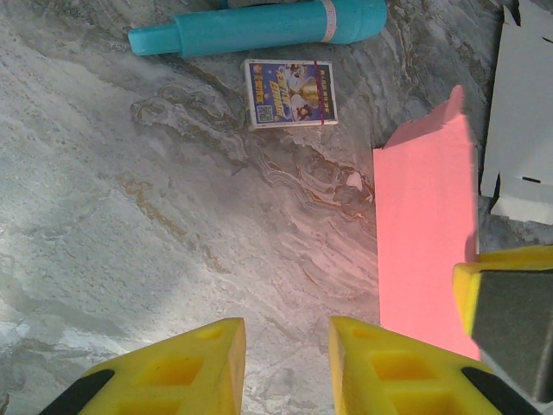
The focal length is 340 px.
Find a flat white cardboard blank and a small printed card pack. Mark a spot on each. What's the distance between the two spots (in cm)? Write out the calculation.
Flat white cardboard blank: pixel (522, 121), depth ≈ 46.2 cm
Small printed card pack: pixel (289, 91), depth ≈ 30.9 cm
Gap in the image plane ≈ 32.6 cm
Depth gap = 46.2 − 30.9 = 15.3 cm
Total distance = √(gap in the image plane² + depth gap²) = √(32.6² + 15.3²) = 36.0 cm
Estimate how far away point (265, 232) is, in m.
0.324
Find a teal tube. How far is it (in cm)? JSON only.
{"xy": [260, 26], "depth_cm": 28.1}
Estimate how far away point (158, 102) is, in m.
0.281
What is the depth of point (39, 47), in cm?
24.7
